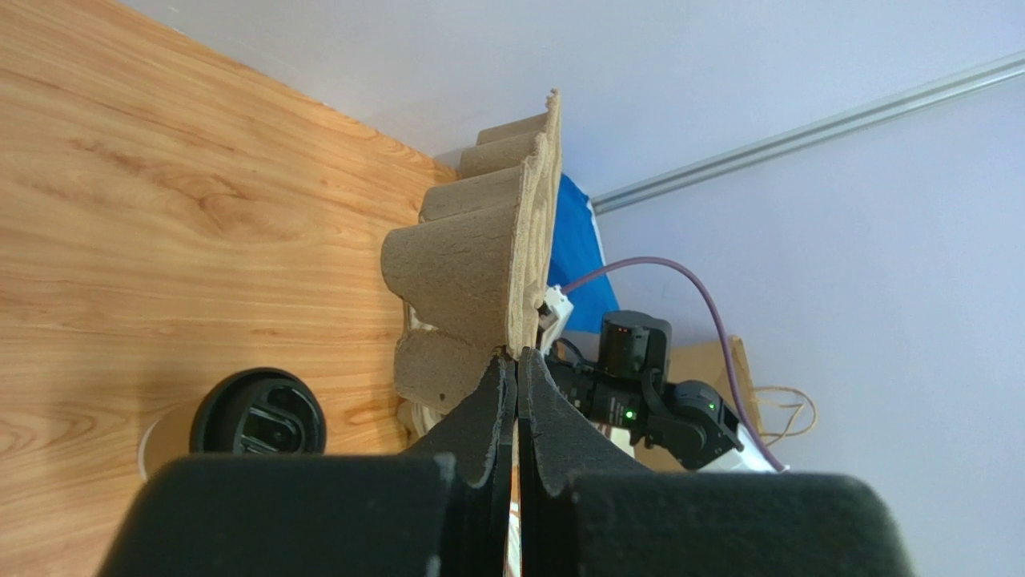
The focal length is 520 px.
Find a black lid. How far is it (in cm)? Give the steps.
Position in the image: (258, 415)
Endpoints: (197, 411), (321, 410)
Apparent span = sqrt((321 - 197)^2 + (411 - 410)^2) = 124 px
Real span ≈ 7.4 cm
Depth = focal length * real span / apparent span = 520 * 7.4 / 124 = 31.0 cm
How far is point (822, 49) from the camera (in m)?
0.649
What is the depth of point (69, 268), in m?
0.332
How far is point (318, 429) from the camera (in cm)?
34.6
